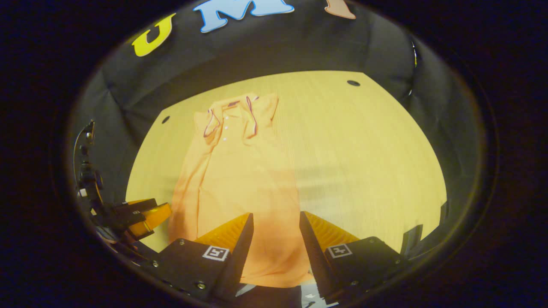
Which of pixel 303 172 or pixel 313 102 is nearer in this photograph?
pixel 303 172

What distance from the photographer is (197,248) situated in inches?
2.36

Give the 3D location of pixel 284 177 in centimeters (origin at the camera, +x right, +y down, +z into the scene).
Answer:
(1.6, 4.0, 23.5)

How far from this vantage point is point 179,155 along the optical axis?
31.2cm

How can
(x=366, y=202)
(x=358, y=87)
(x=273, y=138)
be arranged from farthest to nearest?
(x=358, y=87), (x=273, y=138), (x=366, y=202)

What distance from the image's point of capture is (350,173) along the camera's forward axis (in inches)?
8.62

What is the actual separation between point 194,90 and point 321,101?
1.896 ft

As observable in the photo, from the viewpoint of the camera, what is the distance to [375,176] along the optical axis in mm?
205

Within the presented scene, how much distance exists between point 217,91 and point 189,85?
166 millimetres

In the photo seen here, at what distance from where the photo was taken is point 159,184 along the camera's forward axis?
265 millimetres

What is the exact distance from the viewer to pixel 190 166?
0.889 feet

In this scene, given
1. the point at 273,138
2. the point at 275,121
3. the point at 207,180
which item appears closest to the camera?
the point at 207,180

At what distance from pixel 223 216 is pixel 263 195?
8.5cm

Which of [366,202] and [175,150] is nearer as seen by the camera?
[366,202]

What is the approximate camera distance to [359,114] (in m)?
0.298

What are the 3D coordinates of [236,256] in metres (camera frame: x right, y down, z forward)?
(-0.026, 0.076, 0.068)

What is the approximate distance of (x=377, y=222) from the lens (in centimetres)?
15.9

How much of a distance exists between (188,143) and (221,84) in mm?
385

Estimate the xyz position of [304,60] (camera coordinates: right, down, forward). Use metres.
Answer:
(0.125, -0.465, 0.430)

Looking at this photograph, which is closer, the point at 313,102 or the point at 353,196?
the point at 353,196

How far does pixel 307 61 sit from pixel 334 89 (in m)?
0.221

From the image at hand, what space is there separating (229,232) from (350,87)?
55.1 centimetres

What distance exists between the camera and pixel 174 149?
0.329m
